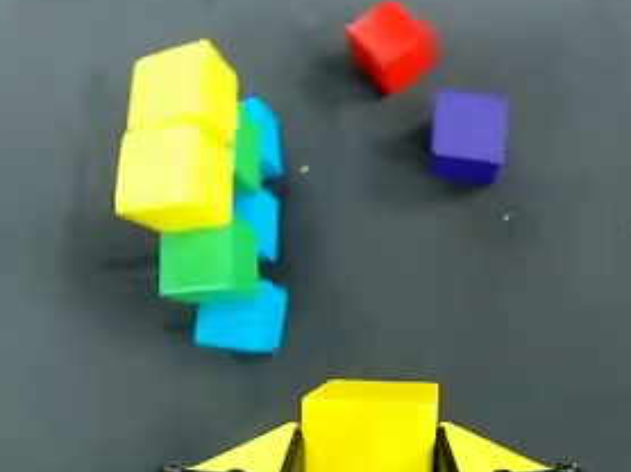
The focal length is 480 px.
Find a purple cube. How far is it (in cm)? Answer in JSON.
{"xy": [468, 125], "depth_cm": 19.6}
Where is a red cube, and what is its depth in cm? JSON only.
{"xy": [393, 44], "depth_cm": 21.0}
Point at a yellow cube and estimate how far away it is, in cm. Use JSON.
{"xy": [368, 432], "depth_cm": 10.2}
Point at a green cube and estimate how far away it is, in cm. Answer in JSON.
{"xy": [212, 262], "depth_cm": 16.9}
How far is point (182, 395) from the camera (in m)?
0.22
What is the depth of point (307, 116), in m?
0.24
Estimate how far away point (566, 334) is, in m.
0.20
